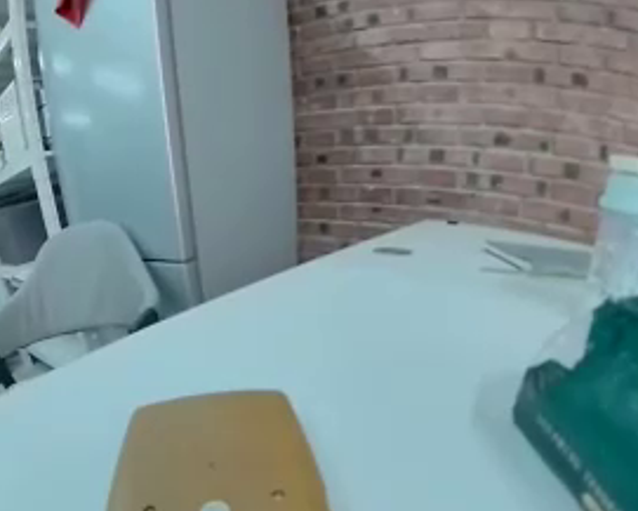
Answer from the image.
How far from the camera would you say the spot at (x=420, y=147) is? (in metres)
approximately 1.111 metres
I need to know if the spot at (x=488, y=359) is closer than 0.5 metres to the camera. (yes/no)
yes
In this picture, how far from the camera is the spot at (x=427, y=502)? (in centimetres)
approximately 11.4 centimetres
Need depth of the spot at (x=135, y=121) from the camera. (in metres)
approximately 0.756 metres
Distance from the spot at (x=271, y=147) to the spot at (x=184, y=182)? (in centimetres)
approximately 38.7 centimetres
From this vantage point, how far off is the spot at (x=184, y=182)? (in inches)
approximately 30.6 inches
